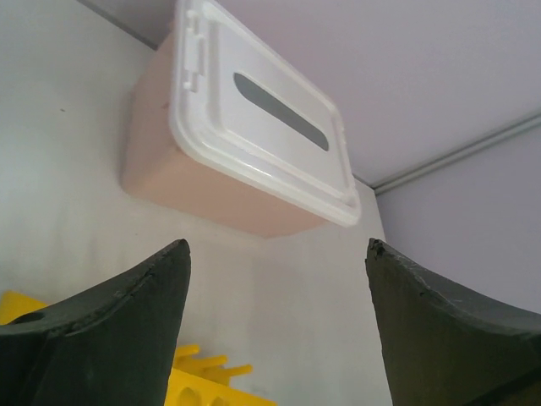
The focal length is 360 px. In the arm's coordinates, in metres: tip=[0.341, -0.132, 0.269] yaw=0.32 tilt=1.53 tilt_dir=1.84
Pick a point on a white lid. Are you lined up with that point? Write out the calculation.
White lid: pixel (256, 123)
Spot straight below the gripper: (40, 353)
Gap right in the picture ≈ 0.074 m
Gap up in the picture ≈ 0.211 m
Picture right, in the arm's axes = (cos(yaw), sin(yaw)) = (cos(0.32), sin(0.32)) = (0.949, 0.315)
Picture up, in the arm's axes = (-sin(yaw), cos(yaw)) = (-0.315, 0.949)
Move = gap right × picture right + gap up × picture up = 0.074 × (0.949, 0.315) + 0.211 × (-0.315, 0.949) = (0.004, 0.224) m
New position = tip + move = (0.341, -0.132) + (0.004, 0.224) = (0.345, 0.092) m
Distance to move = √(0.004² + 0.224²) = 0.224 m
Lined up (within 0.02 m)? 0.224 ≥ 0.02, so no
